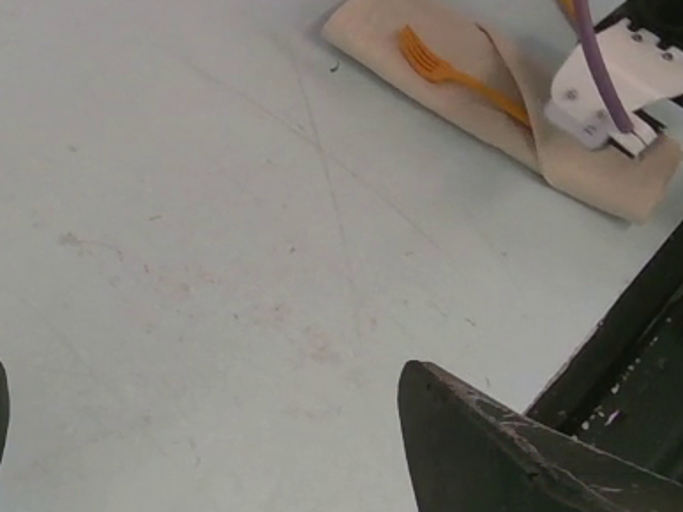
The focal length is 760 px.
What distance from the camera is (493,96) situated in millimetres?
562

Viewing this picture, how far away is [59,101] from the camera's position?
503mm

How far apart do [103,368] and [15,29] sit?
0.899 ft

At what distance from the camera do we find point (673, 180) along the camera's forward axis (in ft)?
1.93

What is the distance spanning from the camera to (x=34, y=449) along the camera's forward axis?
1.264ft

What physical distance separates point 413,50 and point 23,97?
0.28 meters

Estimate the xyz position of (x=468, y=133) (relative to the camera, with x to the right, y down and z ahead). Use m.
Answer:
(0.086, -0.086, 0.565)

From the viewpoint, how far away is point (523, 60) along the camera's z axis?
58.2cm

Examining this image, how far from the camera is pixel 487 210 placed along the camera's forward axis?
0.54 meters

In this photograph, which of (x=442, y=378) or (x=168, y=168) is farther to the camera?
(x=168, y=168)

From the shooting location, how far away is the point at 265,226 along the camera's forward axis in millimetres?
491

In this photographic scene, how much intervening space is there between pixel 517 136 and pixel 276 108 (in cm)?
16.7

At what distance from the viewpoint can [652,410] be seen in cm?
48.8

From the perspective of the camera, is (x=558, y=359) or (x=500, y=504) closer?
(x=500, y=504)

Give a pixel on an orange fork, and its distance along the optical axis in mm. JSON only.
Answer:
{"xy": [435, 69], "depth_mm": 566}

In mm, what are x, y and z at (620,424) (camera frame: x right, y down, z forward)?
(161, 100, 477)

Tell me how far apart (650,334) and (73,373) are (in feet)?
1.18

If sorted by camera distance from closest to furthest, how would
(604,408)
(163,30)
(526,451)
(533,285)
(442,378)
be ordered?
(526,451) → (442,378) → (604,408) → (533,285) → (163,30)
